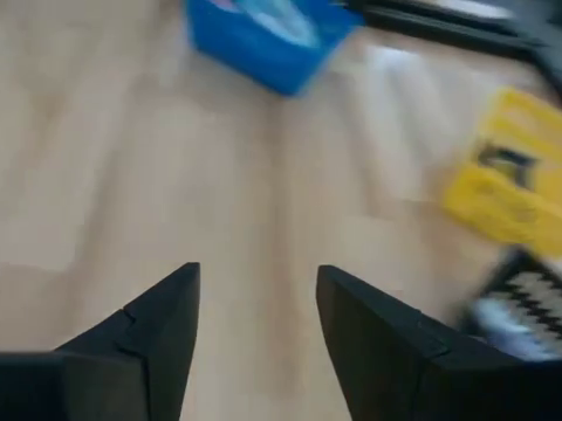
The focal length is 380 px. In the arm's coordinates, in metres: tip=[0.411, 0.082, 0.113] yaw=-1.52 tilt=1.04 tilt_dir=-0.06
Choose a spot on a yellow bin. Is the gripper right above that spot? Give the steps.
Yellow bin: pixel (532, 216)
Spot straight below the gripper: (208, 386)
Error right in the picture ≈ 0.229 m
Error up in the picture ≈ 0.117 m
Picture right, in the arm's axes = (cos(yaw), sin(yaw)) = (cos(-1.52), sin(-1.52)) = (0.051, -0.999)
Picture up, in the arm's axes = (-sin(yaw), cos(yaw)) = (0.999, 0.051)
Move = error right · picture right + error up · picture up = 0.229 · (0.051, -0.999) + 0.117 · (0.999, 0.051) = (0.129, -0.223) m
Target = tip + move = (0.411, 0.082) + (0.129, -0.223) = (0.540, -0.141) m
Distance to move = √(0.129² + (-0.223)²) = 0.258 m
Lined up (within 0.02 m)? 0.258 ≥ 0.02, so no
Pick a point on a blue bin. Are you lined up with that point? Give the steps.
Blue bin: pixel (276, 62)
Spot straight below the gripper: (208, 386)
Error right in the picture ≈ 0.048 m
Error up in the picture ≈ 0.271 m
Picture right, in the arm's axes = (cos(yaw), sin(yaw)) = (cos(-1.52), sin(-1.52)) = (0.051, -0.999)
Picture up, in the arm's axes = (-sin(yaw), cos(yaw)) = (0.999, 0.051)
Move = error right · picture right + error up · picture up = 0.048 · (0.051, -0.999) + 0.271 · (0.999, 0.051) = (0.273, -0.034) m
Target = tip + move = (0.411, 0.082) + (0.273, -0.034) = (0.684, 0.048) m
Distance to move = √(0.273² + (-0.034)²) = 0.275 m
Lined up (within 0.02 m)? 0.275 ≥ 0.02, so no
